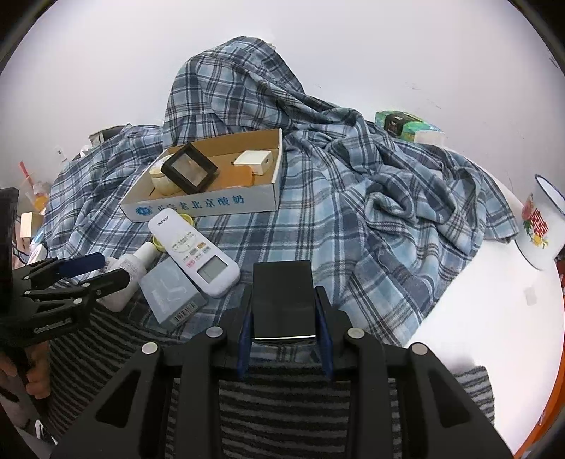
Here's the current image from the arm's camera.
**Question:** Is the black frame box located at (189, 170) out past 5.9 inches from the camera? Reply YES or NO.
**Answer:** YES

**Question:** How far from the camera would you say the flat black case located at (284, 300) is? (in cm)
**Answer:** 9.9 centimetres

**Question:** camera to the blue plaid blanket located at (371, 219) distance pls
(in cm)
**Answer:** 21.5 centimetres

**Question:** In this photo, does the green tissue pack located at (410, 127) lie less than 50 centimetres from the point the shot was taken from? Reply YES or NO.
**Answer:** YES

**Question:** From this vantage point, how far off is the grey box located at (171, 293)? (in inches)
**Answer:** 6.7 inches

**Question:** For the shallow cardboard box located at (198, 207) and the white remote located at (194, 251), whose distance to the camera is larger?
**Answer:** the shallow cardboard box

